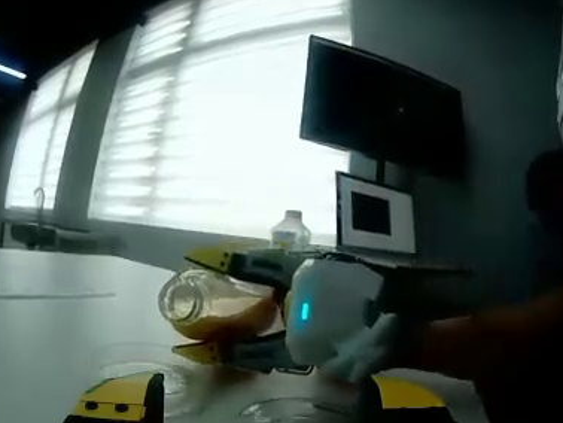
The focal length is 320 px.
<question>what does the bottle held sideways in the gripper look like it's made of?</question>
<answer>it looks like clear glass or clear plastic.</answer>
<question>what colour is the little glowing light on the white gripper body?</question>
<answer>the little light is bright cyan blue.</answer>
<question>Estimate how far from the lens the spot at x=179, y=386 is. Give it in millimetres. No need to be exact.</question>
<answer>224</answer>
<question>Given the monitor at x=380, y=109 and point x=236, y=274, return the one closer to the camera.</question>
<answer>point x=236, y=274</answer>
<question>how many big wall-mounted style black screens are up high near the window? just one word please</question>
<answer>one</answer>
